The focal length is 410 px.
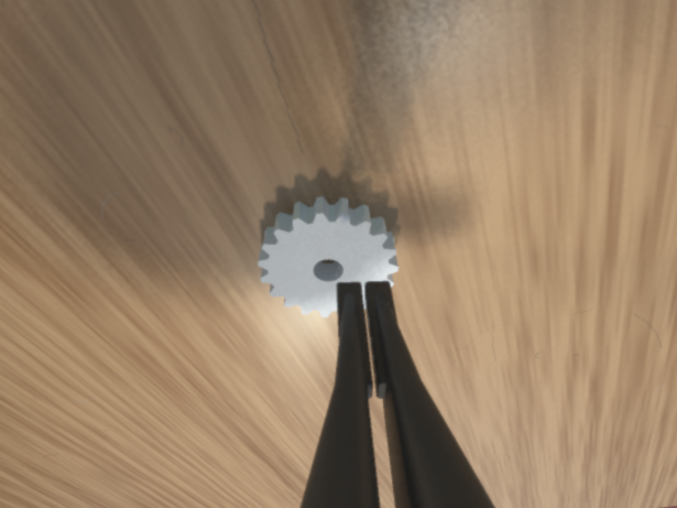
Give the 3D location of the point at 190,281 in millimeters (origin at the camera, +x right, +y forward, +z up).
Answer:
(-59, 163, -11)

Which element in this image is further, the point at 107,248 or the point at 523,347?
the point at 523,347

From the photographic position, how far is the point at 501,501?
1.037 feet

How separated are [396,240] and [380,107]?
0.167 feet

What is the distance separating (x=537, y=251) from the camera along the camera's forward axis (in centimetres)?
15.7

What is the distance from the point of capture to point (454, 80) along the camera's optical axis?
11.5 centimetres

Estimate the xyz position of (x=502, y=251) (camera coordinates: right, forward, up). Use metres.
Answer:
(0.062, 0.157, 0.001)

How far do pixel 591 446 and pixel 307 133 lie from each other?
264 mm

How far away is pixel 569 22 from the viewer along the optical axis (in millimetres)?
106

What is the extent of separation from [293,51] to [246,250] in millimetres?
73

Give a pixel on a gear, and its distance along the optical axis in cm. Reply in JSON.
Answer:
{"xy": [321, 241], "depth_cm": 13.9}

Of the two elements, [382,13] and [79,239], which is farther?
[79,239]

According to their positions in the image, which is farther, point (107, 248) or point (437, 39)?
point (107, 248)

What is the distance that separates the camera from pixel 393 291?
0.170 meters

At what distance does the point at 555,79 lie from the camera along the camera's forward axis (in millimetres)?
116

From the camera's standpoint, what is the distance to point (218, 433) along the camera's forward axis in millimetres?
243

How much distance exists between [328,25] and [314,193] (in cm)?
5.1

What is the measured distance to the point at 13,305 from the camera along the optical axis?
170 millimetres
